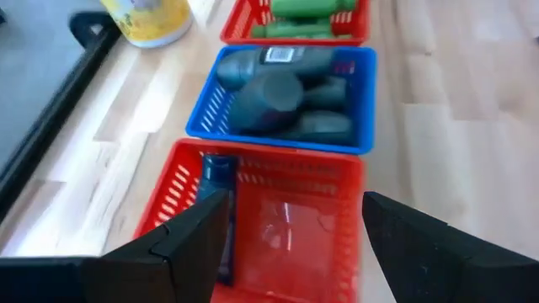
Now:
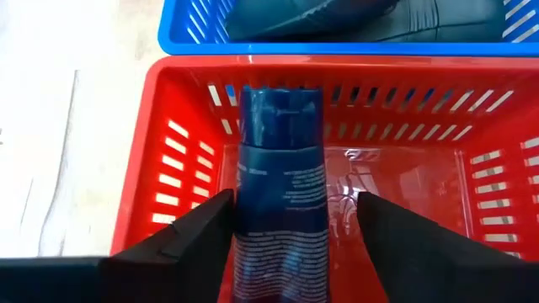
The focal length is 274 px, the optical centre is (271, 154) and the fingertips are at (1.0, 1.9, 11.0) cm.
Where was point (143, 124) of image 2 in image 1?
[167, 166]
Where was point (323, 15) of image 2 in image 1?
[256, 125]
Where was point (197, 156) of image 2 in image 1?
[191, 184]
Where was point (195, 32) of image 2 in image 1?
[206, 124]
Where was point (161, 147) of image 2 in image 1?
[173, 177]
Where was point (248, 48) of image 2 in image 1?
[224, 136]
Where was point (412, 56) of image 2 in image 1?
[288, 147]
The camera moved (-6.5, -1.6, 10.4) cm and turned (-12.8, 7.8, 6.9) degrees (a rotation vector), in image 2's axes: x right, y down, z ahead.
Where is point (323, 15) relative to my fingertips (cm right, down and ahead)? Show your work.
Same point in image 1: (256, 125)
Lens distortion: small
Corrected for the turn = (256, 125) rotated by (12.8, -7.8, -6.9) degrees = (209, 64)
Disparity in x = 209 - 323 = -114 px
Pixels from centre = 209 - 271 = -62 px
Depth = (focal length · move right - pixels from centre · move ahead) / disparity = (274 · (-6.5) - (-62) · 10.4) / (-114) = (-1781 - (-644.8)) / (-114) = -1136.2 / (-114) = 10.0 cm
Right of the camera = (x - centre x) · depth / focal length = (323 - 271) · 10.0 / 274 = 1.9 cm
Down from the camera = (y - centre y) · depth / focal length = (15 - 154) · 10.0 / 274 = -5.1 cm
Offset = (right, down, depth) - fingertips = (1.9, -5.1, 10.0) - (1.0, 1.9, 11.0) = (0.9, -7.0, -1.0) cm
Would the fingertips close on that exact spot? no
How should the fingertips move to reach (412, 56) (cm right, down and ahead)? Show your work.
Same point in image 1: (288, 147)
Lens distortion: small
Corrected for the turn = (288, 147) rotated by (12.8, -7.8, -6.9) degrees = (246, 85)
Disparity in x = 246 - 412 = -166 px
Pixels from centre = 246 - 271 = -25 px
Depth = (focal length · move right - pixels from centre · move ahead) / disparity = (274 · (-6.5) - (-25) · 10.4) / (-166) = (-1781 - (-260)) / (-166) = -1521 / (-166) = 9.2 cm
Right of the camera = (x - centre x) · depth / focal length = (412 - 271) · 9.2 / 274 = 4.7 cm
Down from the camera = (y - centre y) · depth / focal length = (56 - 154) · 9.2 / 274 = -3.3 cm
Offset = (right, down, depth) - fingertips = (4.7, -3.3, 9.2) - (1.0, 1.9, 11.0) = (3.7, -5.2, -1.8) cm
Would the fingertips close on that exact spot? no
